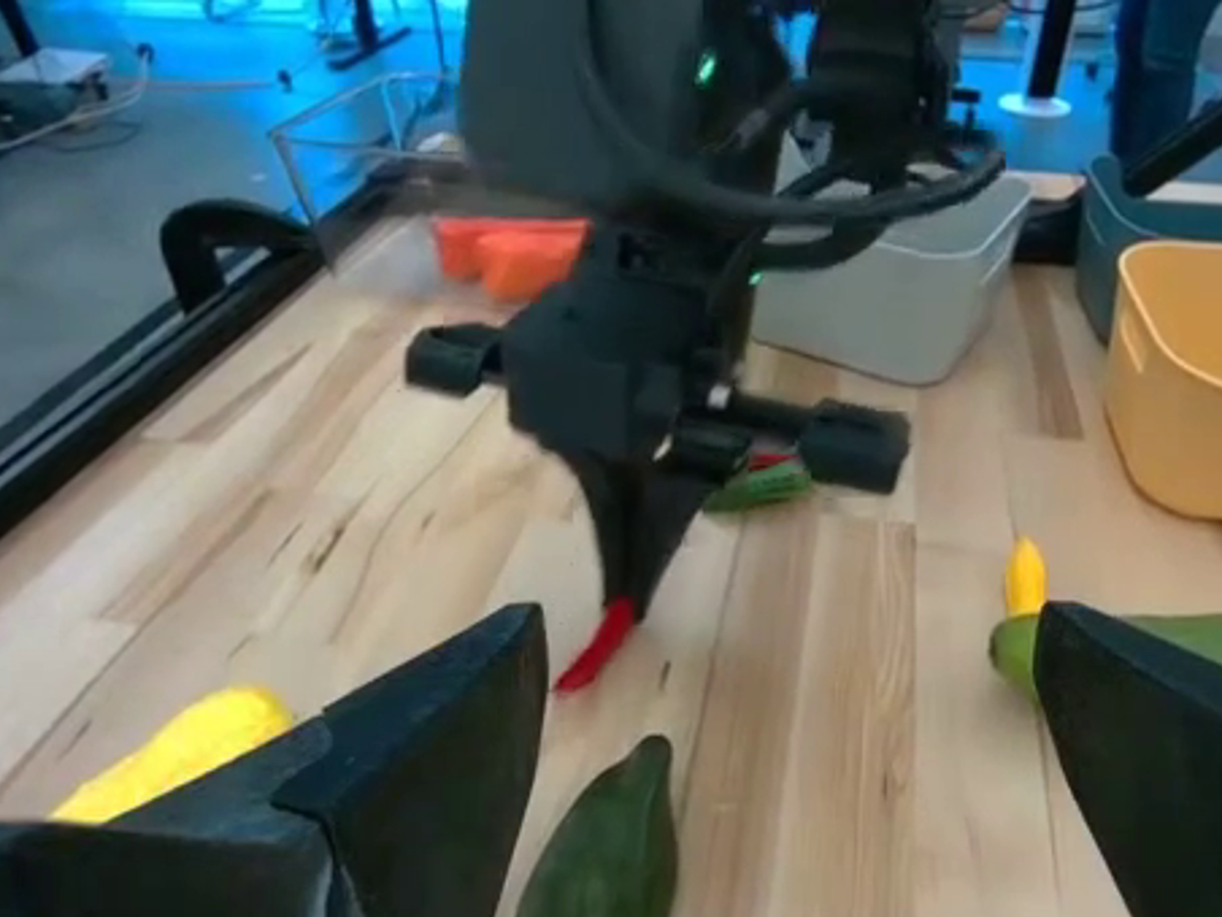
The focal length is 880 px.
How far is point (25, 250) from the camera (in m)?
2.582
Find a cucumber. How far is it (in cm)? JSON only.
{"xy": [598, 894], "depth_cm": 24.0}
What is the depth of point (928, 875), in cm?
27.3
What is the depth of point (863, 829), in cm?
28.5
